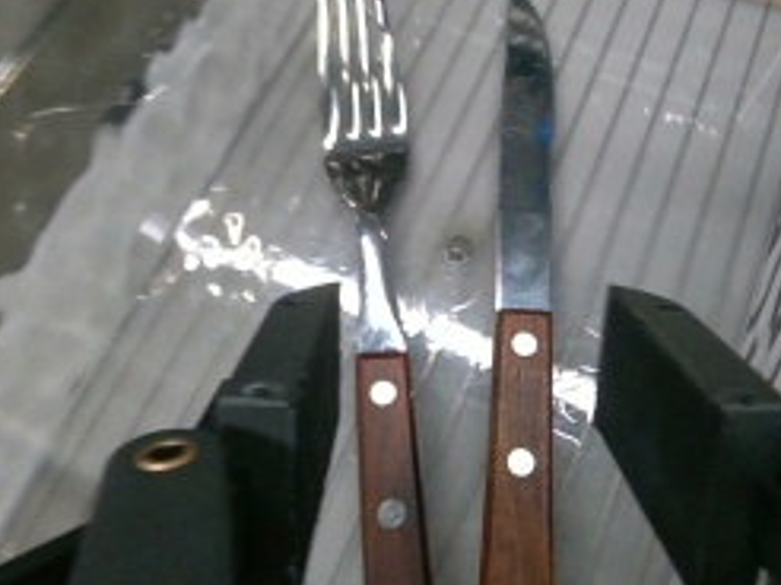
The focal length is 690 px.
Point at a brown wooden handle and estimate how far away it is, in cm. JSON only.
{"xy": [519, 513], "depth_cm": 14.8}
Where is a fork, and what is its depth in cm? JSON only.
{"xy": [360, 65], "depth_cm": 20.7}
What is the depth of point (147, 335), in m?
0.18
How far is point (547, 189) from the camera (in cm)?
18.4
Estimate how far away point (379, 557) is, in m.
0.15
